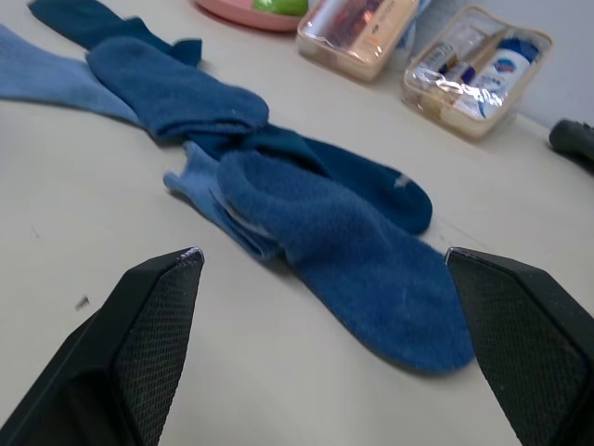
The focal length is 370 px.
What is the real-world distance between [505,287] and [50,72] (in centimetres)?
32.1

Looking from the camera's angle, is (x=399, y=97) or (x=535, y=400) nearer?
(x=535, y=400)

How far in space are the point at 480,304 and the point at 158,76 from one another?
28.7 cm

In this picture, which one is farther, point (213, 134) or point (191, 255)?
point (213, 134)

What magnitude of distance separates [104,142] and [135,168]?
0.033 meters

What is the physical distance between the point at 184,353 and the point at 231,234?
12.0 centimetres

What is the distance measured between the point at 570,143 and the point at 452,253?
46.5 centimetres

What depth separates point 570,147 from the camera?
1.455ft

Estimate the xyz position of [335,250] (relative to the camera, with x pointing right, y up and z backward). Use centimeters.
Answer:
(2.1, -1.5, -19.5)

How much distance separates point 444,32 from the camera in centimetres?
44.1

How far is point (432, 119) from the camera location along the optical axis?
430 millimetres

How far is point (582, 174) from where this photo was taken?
43.8cm

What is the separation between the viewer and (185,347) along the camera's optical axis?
0.089 m

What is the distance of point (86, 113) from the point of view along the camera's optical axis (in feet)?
0.829

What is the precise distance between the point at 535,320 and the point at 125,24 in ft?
1.405

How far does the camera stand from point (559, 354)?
61mm

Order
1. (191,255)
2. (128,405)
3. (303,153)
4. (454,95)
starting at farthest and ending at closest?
(454,95), (303,153), (191,255), (128,405)

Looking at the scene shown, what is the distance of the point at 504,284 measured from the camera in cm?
7.6

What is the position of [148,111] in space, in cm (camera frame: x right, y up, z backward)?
(-10.8, 8.1, -26.2)

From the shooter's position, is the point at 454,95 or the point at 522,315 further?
the point at 454,95

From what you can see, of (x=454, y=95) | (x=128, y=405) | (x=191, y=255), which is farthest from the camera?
(x=454, y=95)

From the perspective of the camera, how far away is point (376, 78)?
0.480 m

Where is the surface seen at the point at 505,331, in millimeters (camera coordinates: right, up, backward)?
(44, -23, -76)
